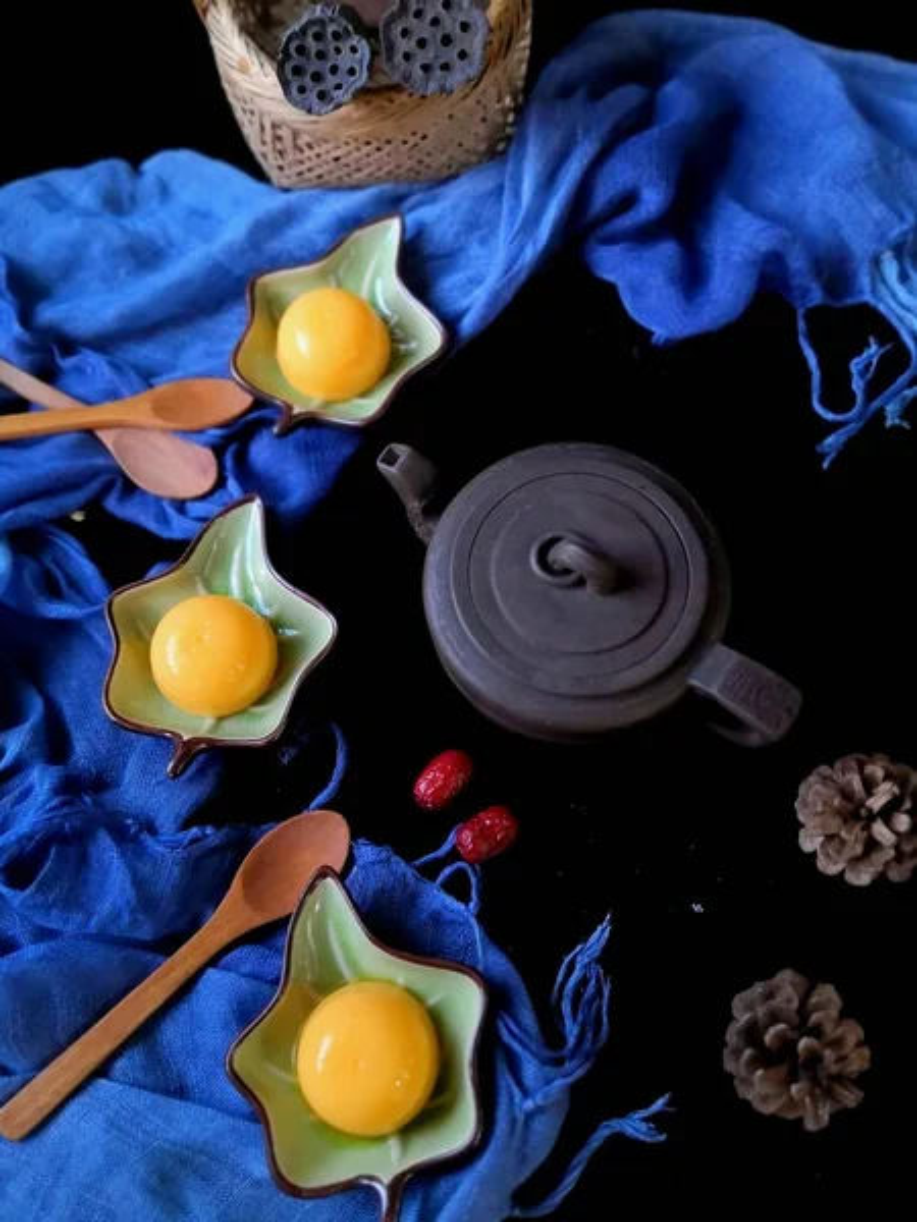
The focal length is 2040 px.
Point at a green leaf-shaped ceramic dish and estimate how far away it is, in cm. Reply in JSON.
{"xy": [235, 579], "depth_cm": 70.7}
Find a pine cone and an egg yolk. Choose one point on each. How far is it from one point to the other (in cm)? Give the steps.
Pine cone: at (795, 1051), depth: about 64.1 cm
Egg yolk: at (367, 1060), depth: about 61.9 cm
Offset across the image: about 13.3 cm
Depth offset = 64.1 - 61.9 = 2.2 cm
Straight-line distance = sqrt(offset across the image^2 + depth offset^2) = sqrt(13.3^2 + 2.2^2) = 13.5 cm
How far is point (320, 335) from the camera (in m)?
0.716
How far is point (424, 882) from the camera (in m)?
0.673
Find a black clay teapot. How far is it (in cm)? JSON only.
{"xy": [581, 595], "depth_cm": 65.1}
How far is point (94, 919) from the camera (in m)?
0.664
